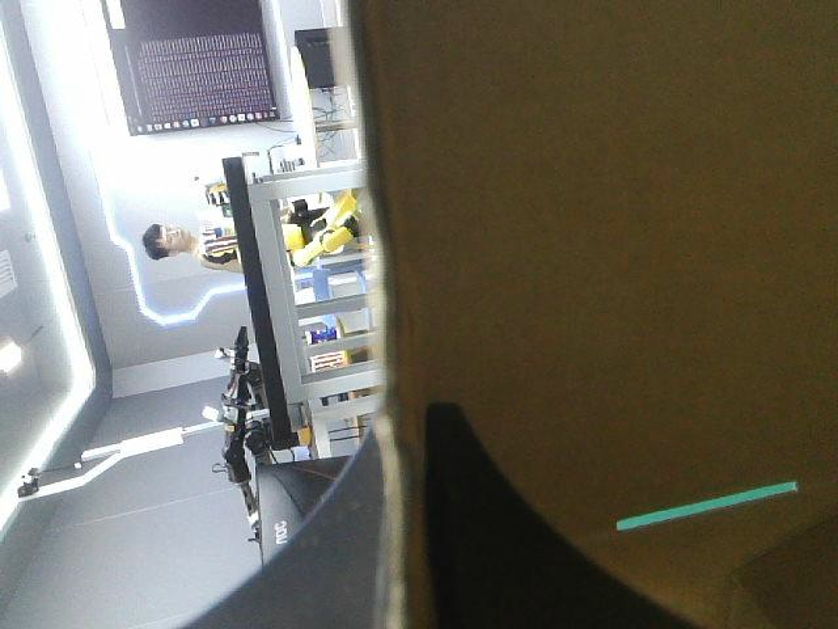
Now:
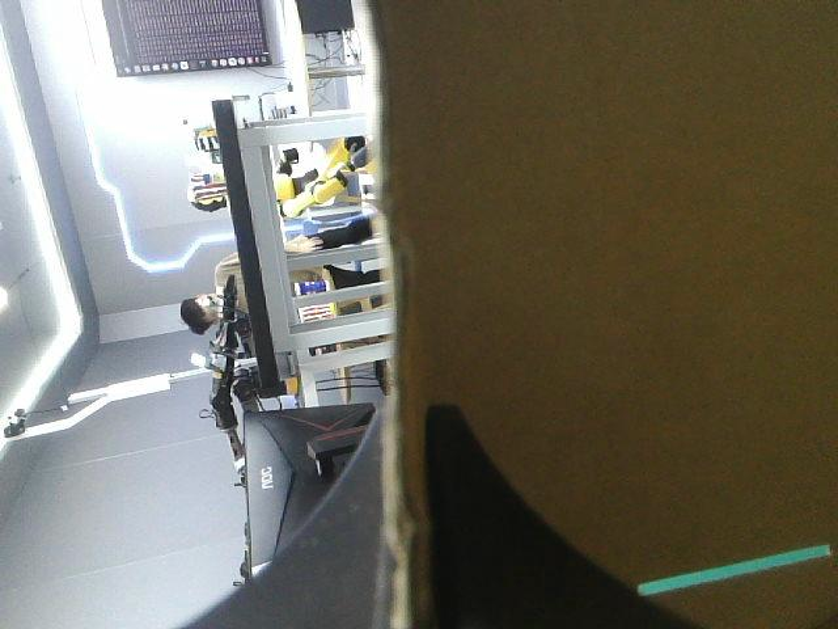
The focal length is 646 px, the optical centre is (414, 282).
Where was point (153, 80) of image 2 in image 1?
[165, 138]
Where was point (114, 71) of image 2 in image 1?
[127, 130]
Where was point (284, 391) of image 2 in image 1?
[297, 442]
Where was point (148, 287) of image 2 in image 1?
[161, 340]
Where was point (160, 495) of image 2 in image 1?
[173, 553]
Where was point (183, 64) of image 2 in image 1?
[194, 122]
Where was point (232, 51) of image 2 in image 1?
[241, 108]
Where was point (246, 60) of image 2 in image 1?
[255, 116]
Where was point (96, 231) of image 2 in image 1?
[109, 286]
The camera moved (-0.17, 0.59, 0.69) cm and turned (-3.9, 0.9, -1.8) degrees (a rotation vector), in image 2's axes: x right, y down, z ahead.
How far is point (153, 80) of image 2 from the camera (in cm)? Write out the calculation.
In image 1: (165, 138)
Lens distortion: small
Corrected for the turn = (165, 138) rotated by (3.9, -0.9, 1.8) degrees = (154, 82)
Parallax in y = 82 - 80 = 2 px, too small to triangulate
Depth by eye ≈ 450.0 cm
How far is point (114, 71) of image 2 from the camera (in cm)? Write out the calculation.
In image 1: (127, 130)
Lens distortion: small
Corrected for the turn = (127, 130) rotated by (3.9, -0.9, 1.8) degrees = (115, 72)
Parallax in x = 115 - 114 = 1 px, too small to triangulate
Depth by eye ≈ 441.1 cm
